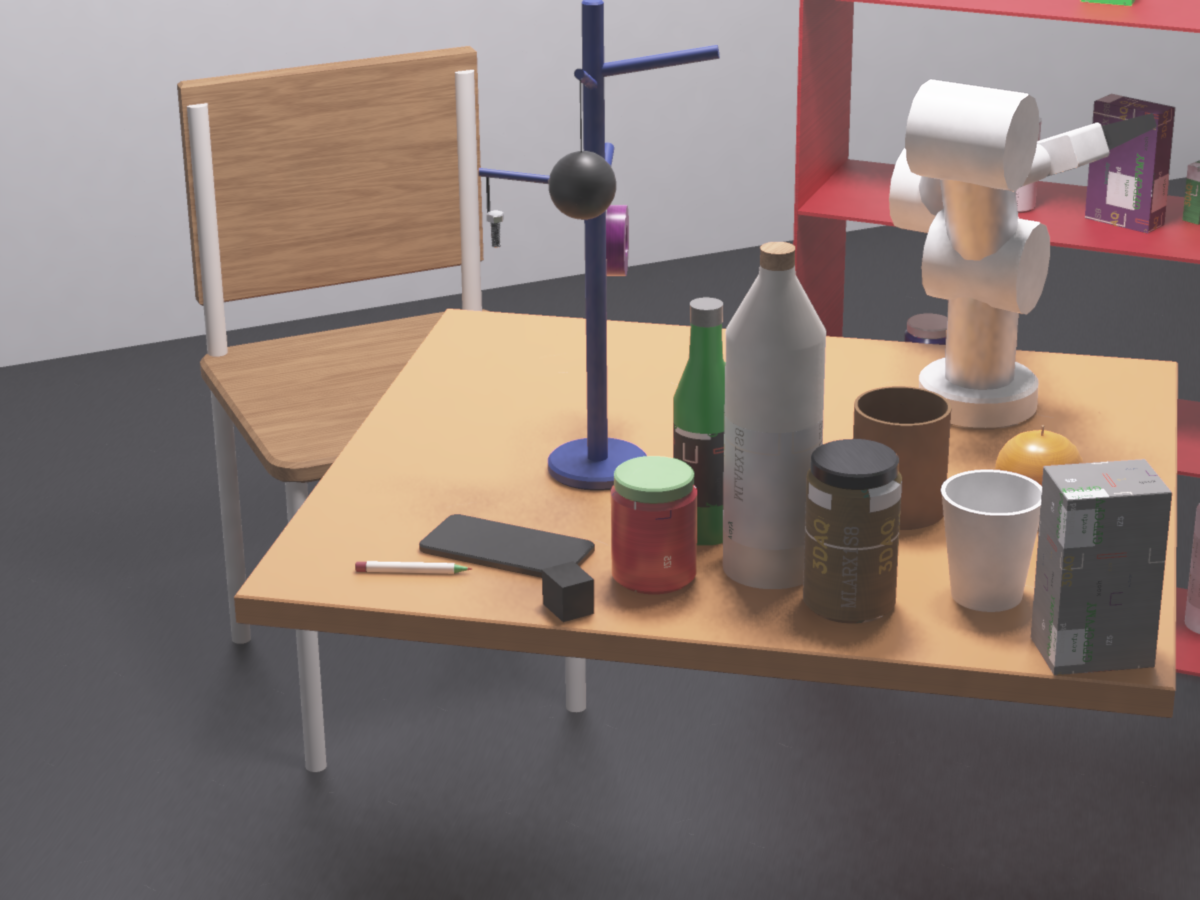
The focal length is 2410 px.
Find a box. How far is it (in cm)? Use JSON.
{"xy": [1100, 566], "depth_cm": 199.5}
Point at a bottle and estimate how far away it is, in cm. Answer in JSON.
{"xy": [703, 416], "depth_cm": 220.0}
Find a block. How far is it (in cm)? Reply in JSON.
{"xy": [568, 591], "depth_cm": 211.6}
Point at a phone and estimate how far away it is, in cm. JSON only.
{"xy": [503, 545], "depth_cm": 224.3}
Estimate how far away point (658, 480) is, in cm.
214.0
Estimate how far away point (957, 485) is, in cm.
215.3
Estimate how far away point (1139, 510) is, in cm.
197.8
